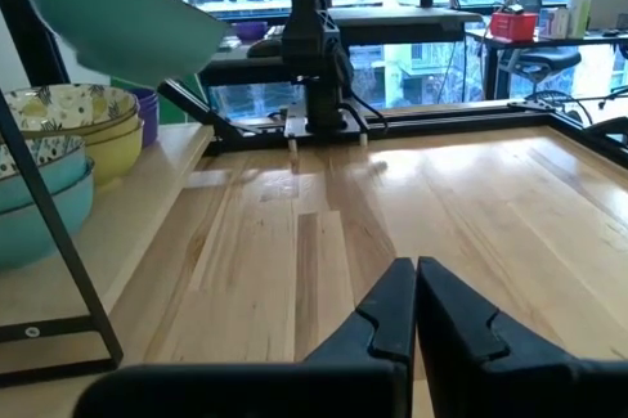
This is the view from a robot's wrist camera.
<question>Euclidean distance, fingertips → the teal bowl seen at [5, 239]?
(A) 3.1 centimeters
(B) 13.5 centimeters
(C) 28.2 centimeters
(D) 6.4 centimeters</question>
<answer>C</answer>
<question>Where does the beige board seen at [611, 266] sit, left or right, with respect to the gripper?
(A) left
(B) right</question>
<answer>B</answer>
<question>How far in the gripper's pointing direction does the beige board seen at [611, 266] lie beyond the fingertips?
(A) 40.7 centimeters
(B) 21.1 centimeters</question>
<answer>B</answer>
